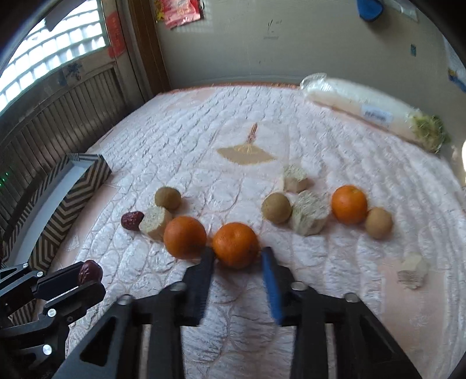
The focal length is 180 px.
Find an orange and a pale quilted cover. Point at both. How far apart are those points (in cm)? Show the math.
Orange: at (235, 244), depth ≈ 11.1 cm
Pale quilted cover: at (169, 142), depth ≈ 25.3 cm
Gap across the image ≈ 16.0 cm
Depth gap = 25.3 - 11.1 = 14.2 cm
Total distance = √(gap across the image² + depth gap²) = √(16.0² + 14.2²) = 21.4 cm
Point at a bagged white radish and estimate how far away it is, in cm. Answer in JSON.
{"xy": [363, 101], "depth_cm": 21.0}
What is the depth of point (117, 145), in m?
0.29
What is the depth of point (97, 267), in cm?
9.9
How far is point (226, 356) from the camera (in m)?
0.09
